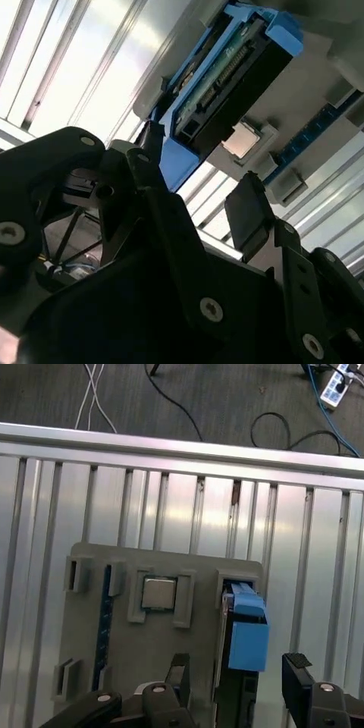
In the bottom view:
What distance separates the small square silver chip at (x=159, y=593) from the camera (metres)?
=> 0.309
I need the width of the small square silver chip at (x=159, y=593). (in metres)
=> 0.033
